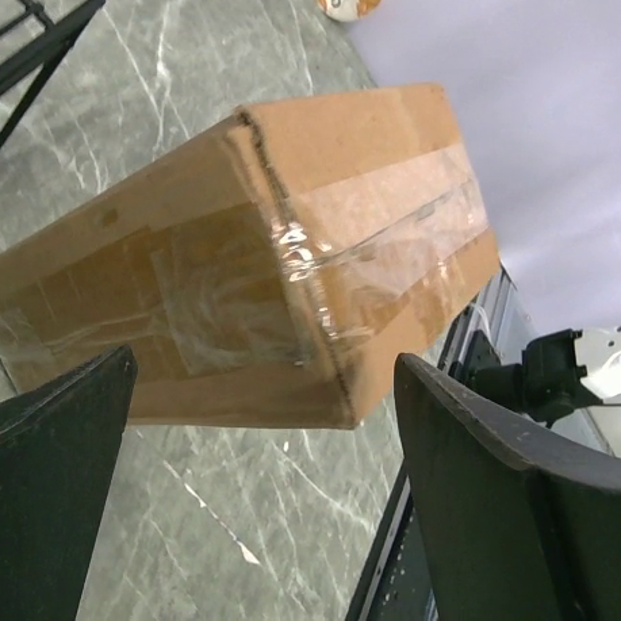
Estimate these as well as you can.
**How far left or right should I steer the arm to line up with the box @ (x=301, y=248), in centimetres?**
right by 1.1 cm

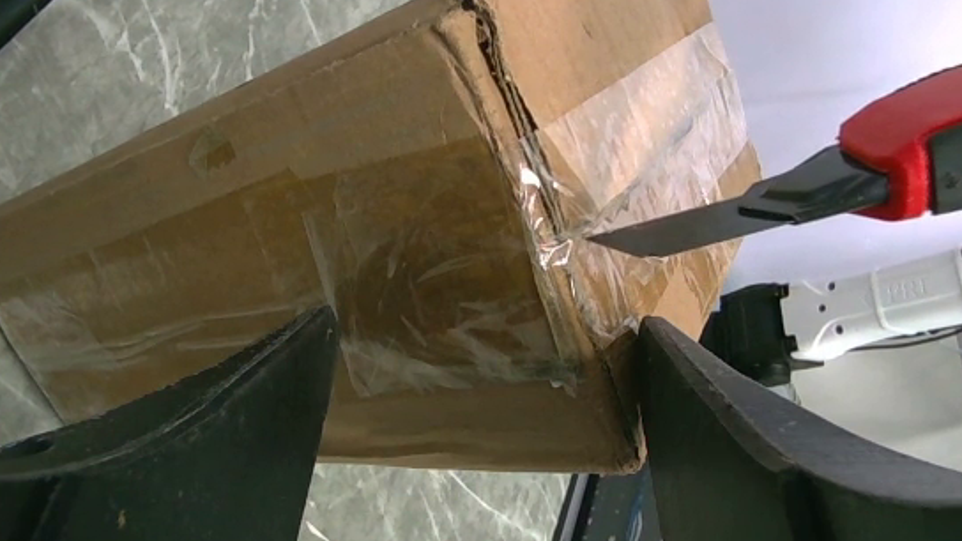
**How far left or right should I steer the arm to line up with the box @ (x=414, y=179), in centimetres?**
left by 1.1 cm

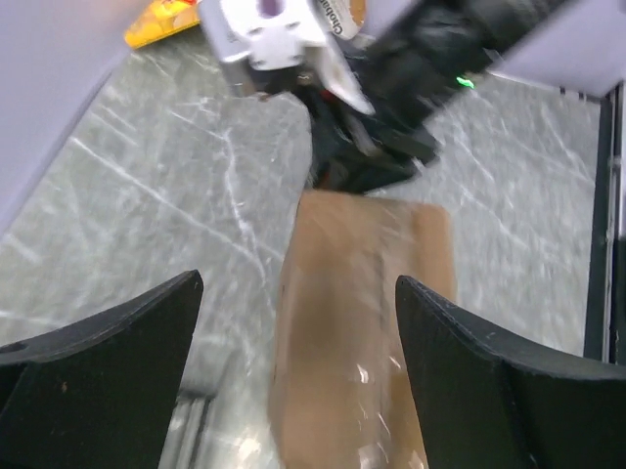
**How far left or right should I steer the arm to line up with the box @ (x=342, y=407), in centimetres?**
right by 2.3 cm

